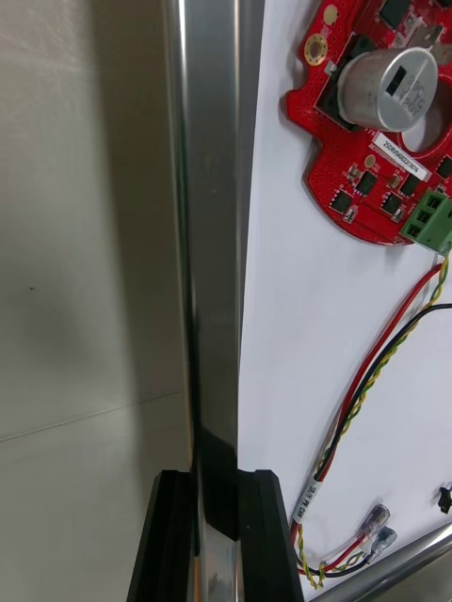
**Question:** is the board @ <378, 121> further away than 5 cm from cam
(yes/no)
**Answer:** Yes

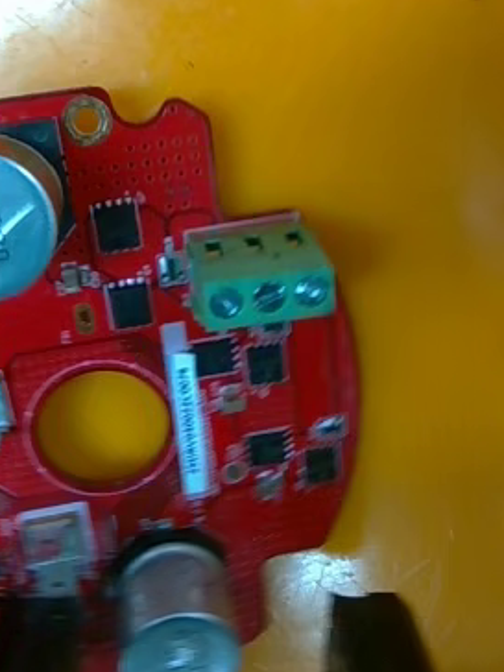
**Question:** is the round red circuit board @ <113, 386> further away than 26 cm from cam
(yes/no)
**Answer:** No

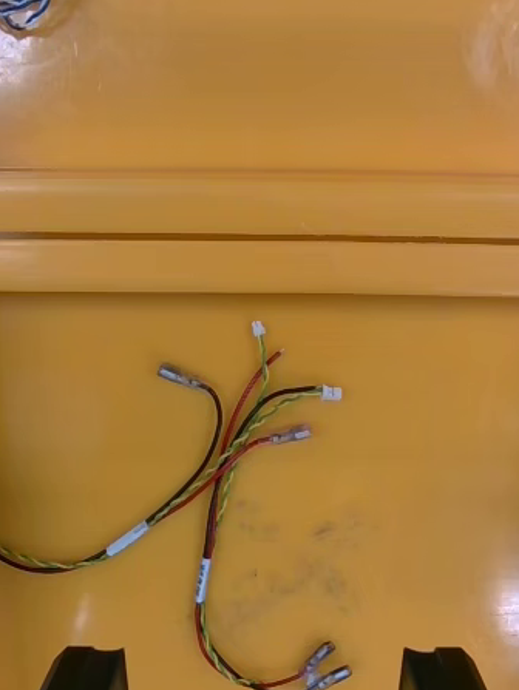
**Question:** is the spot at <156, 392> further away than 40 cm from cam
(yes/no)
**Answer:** No

